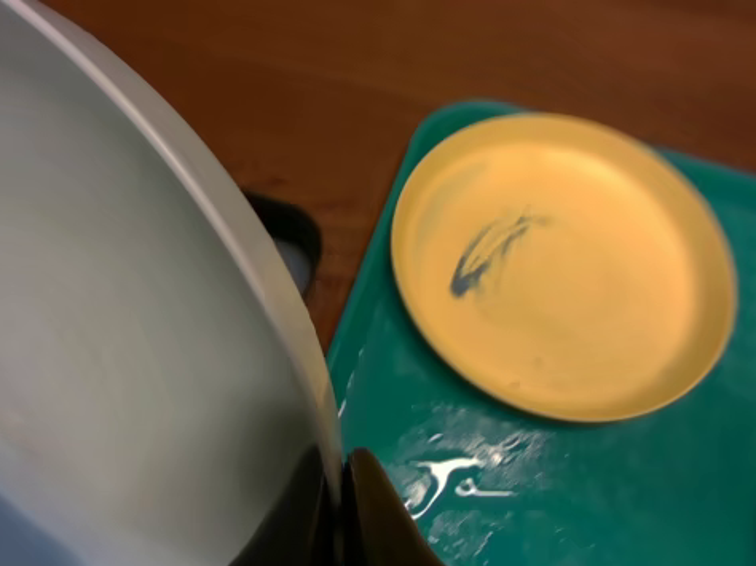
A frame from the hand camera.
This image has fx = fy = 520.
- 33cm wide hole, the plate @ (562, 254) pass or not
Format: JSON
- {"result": true}
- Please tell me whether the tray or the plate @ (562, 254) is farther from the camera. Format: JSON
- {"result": "plate"}
